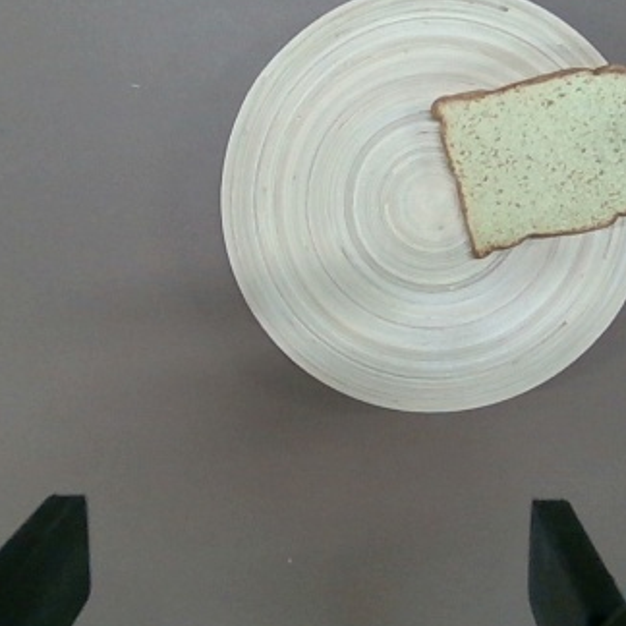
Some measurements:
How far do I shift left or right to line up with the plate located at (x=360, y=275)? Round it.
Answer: right by 1 cm
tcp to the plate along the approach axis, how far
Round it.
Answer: ~38 cm
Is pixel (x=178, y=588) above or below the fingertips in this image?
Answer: below
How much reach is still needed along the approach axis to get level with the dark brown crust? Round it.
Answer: ~33 cm
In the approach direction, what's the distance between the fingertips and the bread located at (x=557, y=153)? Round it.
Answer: ~34 cm
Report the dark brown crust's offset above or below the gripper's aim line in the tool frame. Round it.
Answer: up by 14 cm
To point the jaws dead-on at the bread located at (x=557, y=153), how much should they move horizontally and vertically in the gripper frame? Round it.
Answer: right by 14 cm, up by 8 cm
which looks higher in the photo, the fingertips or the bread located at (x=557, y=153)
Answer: the bread located at (x=557, y=153)
